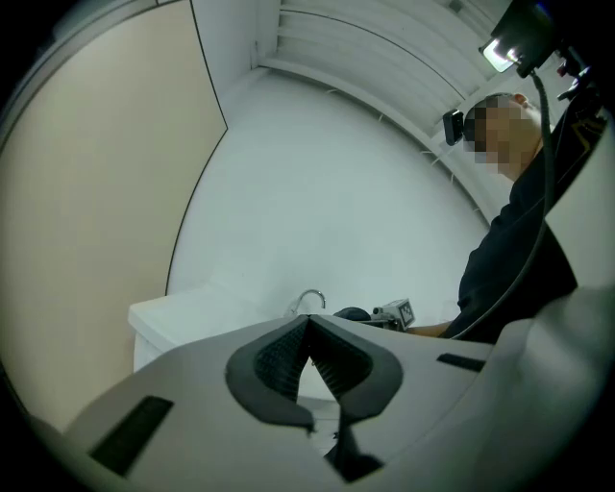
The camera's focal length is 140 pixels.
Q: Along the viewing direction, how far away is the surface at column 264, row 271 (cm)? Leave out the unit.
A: 79.8
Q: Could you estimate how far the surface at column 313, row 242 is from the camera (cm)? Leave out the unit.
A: 87.6
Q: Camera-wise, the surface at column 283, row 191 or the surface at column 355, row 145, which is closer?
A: surface at column 283, row 191
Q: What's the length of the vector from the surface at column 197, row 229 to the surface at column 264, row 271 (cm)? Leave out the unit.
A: 48.9
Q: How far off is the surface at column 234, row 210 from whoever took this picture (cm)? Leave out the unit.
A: 81.1
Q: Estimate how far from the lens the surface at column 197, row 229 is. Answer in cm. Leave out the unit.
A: 75.0
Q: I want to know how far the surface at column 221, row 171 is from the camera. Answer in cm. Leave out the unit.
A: 82.7
